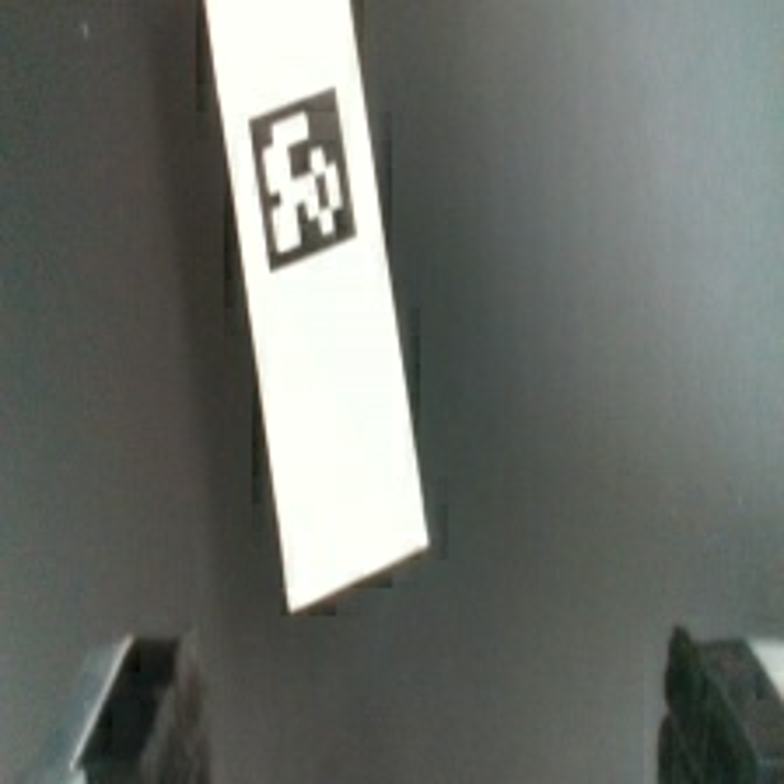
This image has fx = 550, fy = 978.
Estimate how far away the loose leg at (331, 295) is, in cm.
11.9
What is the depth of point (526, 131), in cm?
15.6
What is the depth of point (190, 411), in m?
0.147
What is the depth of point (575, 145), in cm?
15.7
